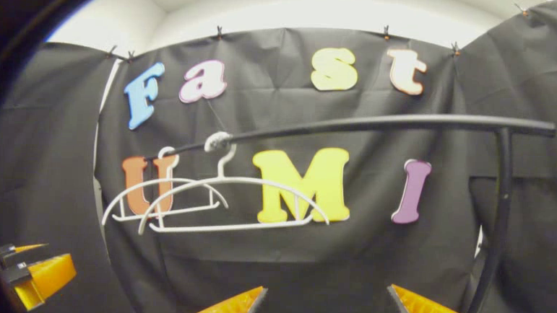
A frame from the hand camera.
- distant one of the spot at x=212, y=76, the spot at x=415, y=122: The spot at x=212, y=76
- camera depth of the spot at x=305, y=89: 0.911 meters
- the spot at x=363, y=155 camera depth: 0.843 meters
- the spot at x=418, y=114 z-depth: 0.871 meters
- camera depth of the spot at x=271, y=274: 0.815 meters
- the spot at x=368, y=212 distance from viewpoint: 0.809 meters
